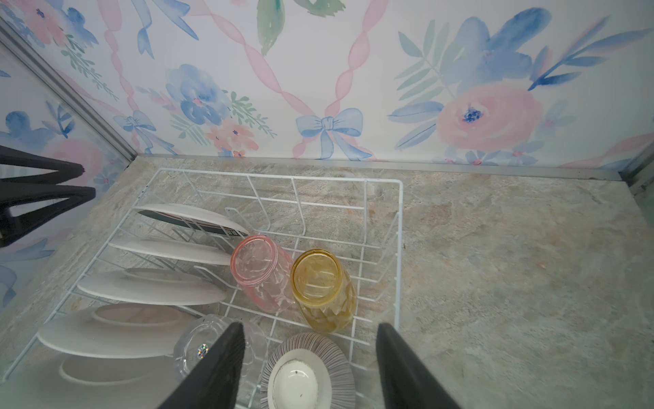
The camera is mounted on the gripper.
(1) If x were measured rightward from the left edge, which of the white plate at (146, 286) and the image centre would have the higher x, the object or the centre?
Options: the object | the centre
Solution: the centre
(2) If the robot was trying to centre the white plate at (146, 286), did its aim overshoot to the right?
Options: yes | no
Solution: yes
